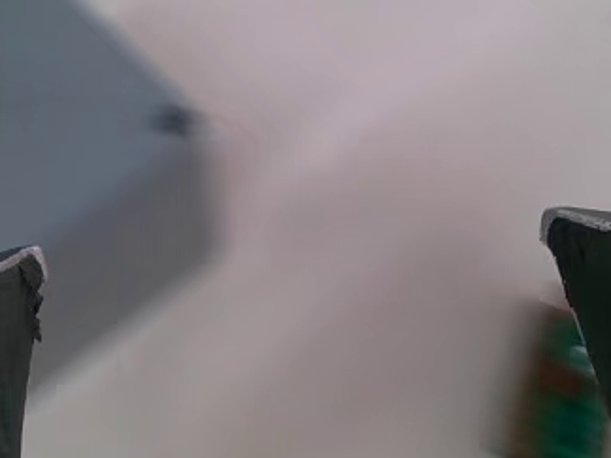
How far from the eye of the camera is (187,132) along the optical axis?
13.9cm

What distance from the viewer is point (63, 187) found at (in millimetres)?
131

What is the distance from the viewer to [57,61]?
0.479ft

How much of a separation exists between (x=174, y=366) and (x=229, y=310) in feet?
0.063

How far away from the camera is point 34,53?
0.147 metres

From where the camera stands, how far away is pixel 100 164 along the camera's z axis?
0.440ft

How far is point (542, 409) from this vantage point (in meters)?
0.168

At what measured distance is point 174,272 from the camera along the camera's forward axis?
0.172 metres

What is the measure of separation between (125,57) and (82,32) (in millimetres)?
12

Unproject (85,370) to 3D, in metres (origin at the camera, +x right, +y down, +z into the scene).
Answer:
(-0.051, 0.033, 0.170)

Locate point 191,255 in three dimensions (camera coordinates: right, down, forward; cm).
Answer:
(-2.7, 0.6, 17.3)

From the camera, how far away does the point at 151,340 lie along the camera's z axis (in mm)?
176

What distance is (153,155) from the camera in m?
0.136

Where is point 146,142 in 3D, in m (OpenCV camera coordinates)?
(-0.030, -0.016, 0.137)
